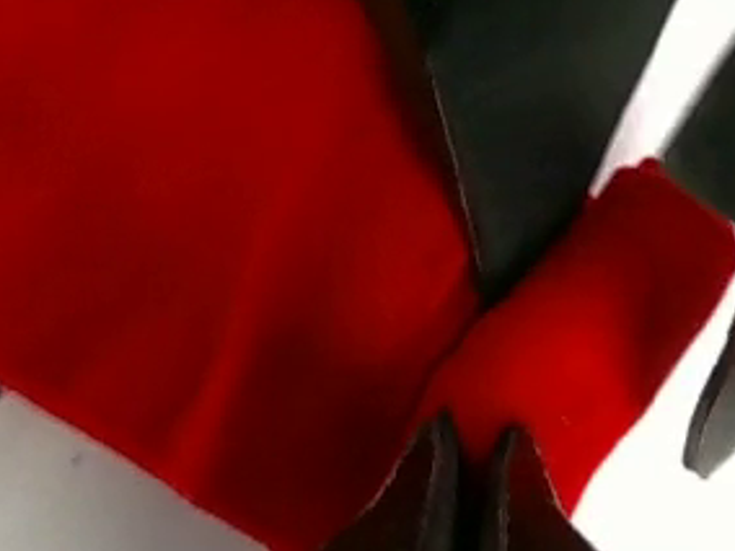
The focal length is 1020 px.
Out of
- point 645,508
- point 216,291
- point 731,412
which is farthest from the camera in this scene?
point 645,508

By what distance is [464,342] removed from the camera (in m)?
0.153

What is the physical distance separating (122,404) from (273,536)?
0.028 meters

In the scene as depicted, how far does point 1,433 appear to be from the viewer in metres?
0.138

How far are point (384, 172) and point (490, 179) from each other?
0.065 ft

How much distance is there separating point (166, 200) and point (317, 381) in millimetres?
32

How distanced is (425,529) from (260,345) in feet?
0.175

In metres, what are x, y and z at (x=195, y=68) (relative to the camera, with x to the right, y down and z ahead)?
(-0.023, -0.029, 0.147)

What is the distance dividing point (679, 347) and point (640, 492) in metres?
0.044

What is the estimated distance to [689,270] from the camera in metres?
0.153

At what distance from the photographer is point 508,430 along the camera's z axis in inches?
5.32

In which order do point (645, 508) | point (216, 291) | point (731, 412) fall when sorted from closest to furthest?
point (731, 412)
point (216, 291)
point (645, 508)

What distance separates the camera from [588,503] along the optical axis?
18.0 centimetres

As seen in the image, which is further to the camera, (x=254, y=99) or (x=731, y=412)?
(x=254, y=99)

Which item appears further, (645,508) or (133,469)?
(645,508)

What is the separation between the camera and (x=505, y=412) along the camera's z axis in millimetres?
143

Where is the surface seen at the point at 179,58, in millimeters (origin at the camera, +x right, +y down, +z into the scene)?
(-25, -30, 147)

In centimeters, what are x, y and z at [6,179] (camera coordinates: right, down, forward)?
(-4.5, -1.2, 13.8)

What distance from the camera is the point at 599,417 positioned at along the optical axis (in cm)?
14.7

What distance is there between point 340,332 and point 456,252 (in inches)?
0.88

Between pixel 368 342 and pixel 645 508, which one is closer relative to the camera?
pixel 368 342

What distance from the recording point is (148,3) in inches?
5.75

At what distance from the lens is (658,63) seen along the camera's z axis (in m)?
0.193
